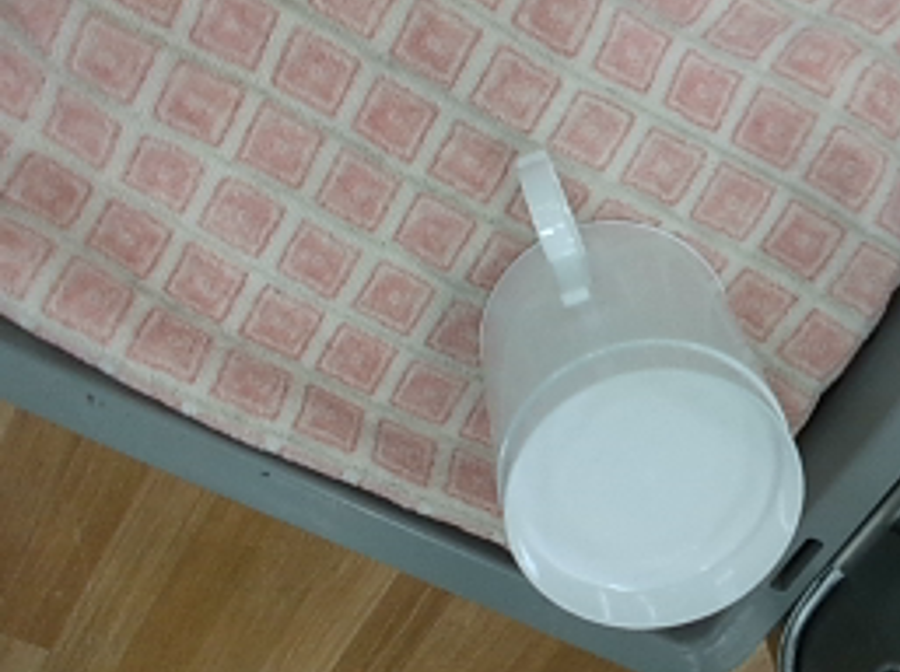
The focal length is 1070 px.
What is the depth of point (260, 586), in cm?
44.9
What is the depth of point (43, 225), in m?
0.27
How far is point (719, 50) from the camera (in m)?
0.28
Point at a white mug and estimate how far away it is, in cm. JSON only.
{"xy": [653, 488], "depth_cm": 23.6}
